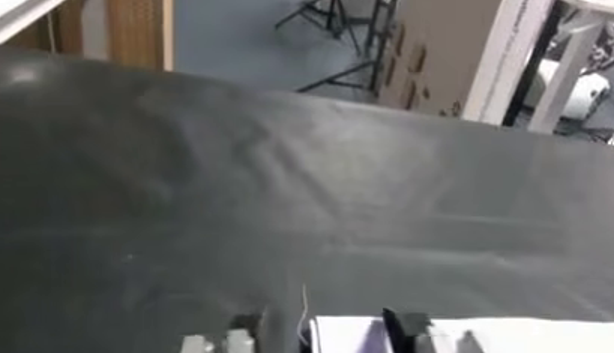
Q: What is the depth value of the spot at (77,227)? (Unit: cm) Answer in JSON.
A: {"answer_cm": 25.4}
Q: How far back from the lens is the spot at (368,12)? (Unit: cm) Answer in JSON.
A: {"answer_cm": 347.3}
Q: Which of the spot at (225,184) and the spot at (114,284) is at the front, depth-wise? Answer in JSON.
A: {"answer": "spot at (114,284)"}
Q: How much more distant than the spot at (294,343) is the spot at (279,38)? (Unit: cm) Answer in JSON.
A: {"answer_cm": 279.9}
